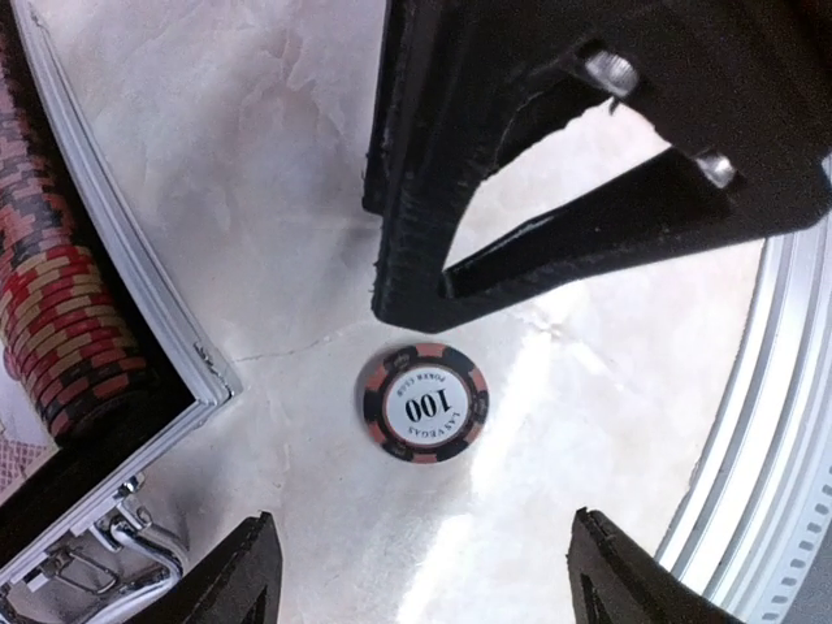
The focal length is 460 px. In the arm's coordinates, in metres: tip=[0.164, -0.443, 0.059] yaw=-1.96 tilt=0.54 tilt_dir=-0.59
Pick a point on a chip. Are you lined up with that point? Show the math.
Chip: at (425, 395)
Going straight down, the gripper lands at: (403, 478)
Gap right in the picture ≈ 0.008 m
Gap up in the picture ≈ 0.027 m
Picture right, in the arm's axes = (cos(yaw), sin(yaw)) = (cos(-1.96), sin(-1.96)) = (-0.379, -0.925)
Picture up, in the arm's axes = (-sin(yaw), cos(yaw)) = (0.925, -0.379)
Move = gap right × picture right + gap up × picture up = 0.008 × (-0.379, -0.925) + 0.027 × (0.925, -0.379) = (0.022, -0.018) m
Goal = tip + move = (0.164, -0.443) + (0.022, -0.018) = (0.186, -0.461) m
Length of the move = √(0.022² + (-0.018)²) = 0.028 m
Lined up (within 0.02 m)? 0.028 ≥ 0.02, so no
